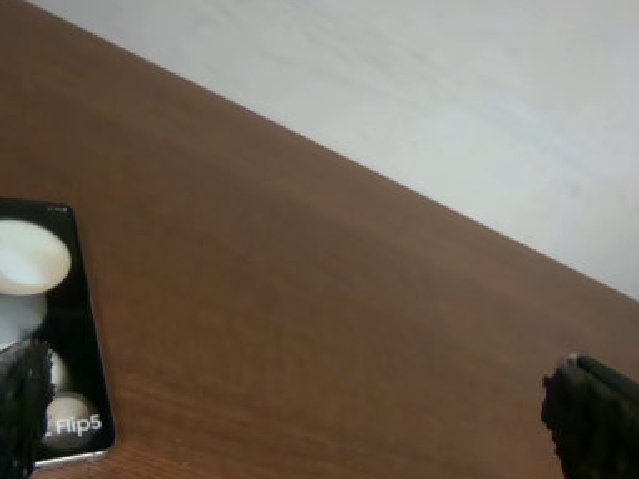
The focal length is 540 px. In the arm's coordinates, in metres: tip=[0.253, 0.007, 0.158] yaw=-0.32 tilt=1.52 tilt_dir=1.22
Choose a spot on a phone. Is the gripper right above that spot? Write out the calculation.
Phone: at (15, 296)
Where the gripper would land: below the image
Error right in the image ~ -0.086 m
Error up in the image ~ 0.148 m
Image right, in the arm's axes = (cos(yaw), sin(yaw)) = (cos(-0.32), sin(-0.32)) = (0.949, -0.315)
Image up, in the arm's axes = (-sin(yaw), cos(yaw)) = (0.315, 0.949)
Move = error right * image right + error up * image up = -0.086 * (0.949, -0.315) + 0.148 * (0.315, 0.949) = (-0.035, 0.168) m
Goal = tip + move = (0.253, 0.007) + (-0.035, 0.168) = (0.218, 0.175) m
Length of the move = sqrt((-0.035)**2 + 0.168**2) = 0.172 m
Lined up (within 0.02 m)? 0.172 >= 0.02, so no
